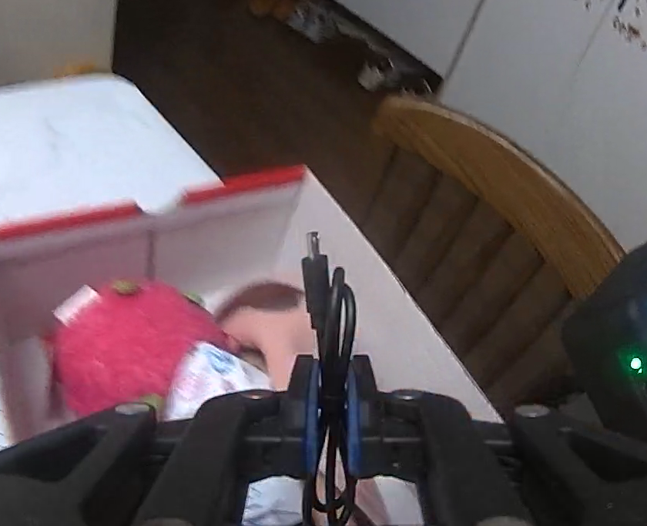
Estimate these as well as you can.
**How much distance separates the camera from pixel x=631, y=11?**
approx. 4.5 ft

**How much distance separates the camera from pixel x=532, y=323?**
approx. 2.1 ft

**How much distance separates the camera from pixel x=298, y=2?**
approx. 7.6 ft

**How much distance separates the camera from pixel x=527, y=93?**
approx. 5.7 ft

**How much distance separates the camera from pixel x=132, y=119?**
approx. 1.7 ft

